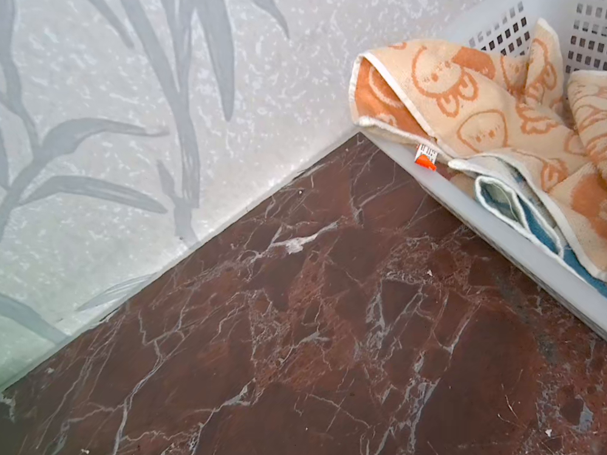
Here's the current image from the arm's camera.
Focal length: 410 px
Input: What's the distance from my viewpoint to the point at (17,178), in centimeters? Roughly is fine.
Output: 49 centimeters
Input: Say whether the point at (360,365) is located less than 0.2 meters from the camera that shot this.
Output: No
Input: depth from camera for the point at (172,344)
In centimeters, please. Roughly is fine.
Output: 47 centimeters
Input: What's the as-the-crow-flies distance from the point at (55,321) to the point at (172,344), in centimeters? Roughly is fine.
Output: 21 centimeters
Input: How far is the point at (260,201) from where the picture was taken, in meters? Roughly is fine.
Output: 0.59 meters
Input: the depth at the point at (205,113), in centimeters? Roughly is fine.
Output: 52 centimeters
